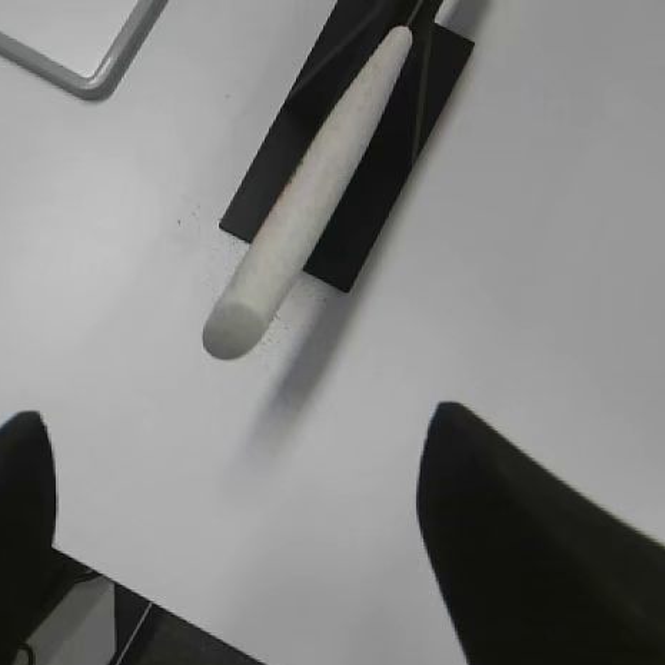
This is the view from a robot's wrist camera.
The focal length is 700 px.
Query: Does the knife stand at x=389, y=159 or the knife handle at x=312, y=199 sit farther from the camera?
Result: The knife stand.
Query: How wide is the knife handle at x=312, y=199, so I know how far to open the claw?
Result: Roughly 1.8 cm.
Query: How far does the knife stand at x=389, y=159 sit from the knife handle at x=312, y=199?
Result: Roughly 16.5 cm.
